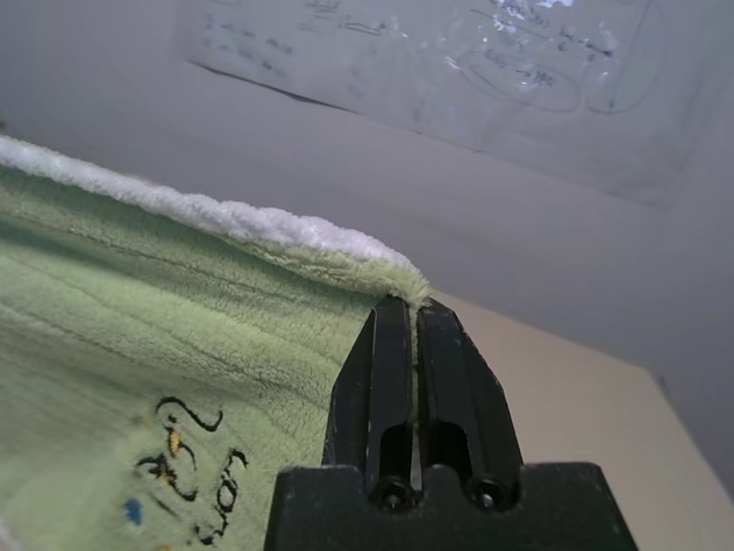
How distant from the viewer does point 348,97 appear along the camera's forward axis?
1.165m

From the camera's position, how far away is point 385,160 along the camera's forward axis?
119.0 cm

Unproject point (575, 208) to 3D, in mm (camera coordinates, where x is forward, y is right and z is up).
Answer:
(1112, 503, 161)

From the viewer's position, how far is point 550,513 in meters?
0.062

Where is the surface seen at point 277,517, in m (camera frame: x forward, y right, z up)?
(0.060, -0.012, -0.032)

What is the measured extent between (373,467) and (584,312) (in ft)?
4.109

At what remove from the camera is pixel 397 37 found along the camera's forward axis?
43.07 inches

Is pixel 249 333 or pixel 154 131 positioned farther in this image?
pixel 154 131

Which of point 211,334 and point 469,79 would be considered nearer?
point 211,334

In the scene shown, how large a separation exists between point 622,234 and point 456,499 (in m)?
1.210

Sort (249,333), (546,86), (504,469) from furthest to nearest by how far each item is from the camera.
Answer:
(546,86) → (249,333) → (504,469)

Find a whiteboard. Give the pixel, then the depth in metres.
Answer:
(460,65), 1.077 metres

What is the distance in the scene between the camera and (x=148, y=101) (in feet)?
4.357

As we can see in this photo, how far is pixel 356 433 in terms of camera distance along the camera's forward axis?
8.0 centimetres

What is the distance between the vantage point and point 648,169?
104.8 centimetres

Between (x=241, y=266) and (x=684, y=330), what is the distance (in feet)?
4.297

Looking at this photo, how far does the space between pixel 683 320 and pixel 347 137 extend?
96.0 cm

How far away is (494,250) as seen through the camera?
1.196 metres
